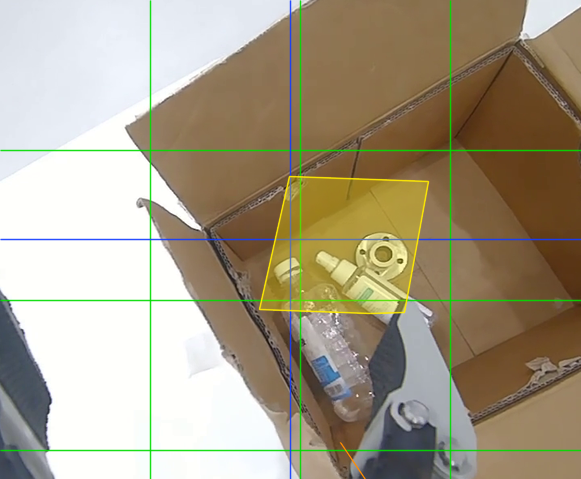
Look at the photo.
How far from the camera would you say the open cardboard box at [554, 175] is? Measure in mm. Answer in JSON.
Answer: {"result_mm": 410}
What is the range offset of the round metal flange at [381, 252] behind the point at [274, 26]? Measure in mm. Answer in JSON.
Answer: {"result_mm": 229}
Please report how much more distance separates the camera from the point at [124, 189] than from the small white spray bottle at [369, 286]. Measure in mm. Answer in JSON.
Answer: {"result_mm": 79}
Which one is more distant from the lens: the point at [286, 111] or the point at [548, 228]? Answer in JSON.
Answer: {"result": "point at [548, 228]"}
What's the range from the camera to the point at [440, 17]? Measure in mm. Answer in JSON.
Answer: {"result_mm": 315}
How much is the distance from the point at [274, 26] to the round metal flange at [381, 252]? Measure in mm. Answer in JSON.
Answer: {"result_mm": 296}
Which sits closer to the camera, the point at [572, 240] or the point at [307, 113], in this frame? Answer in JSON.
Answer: {"result": "point at [307, 113]"}
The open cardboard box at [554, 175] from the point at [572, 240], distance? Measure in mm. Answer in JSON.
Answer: {"result_mm": 70}
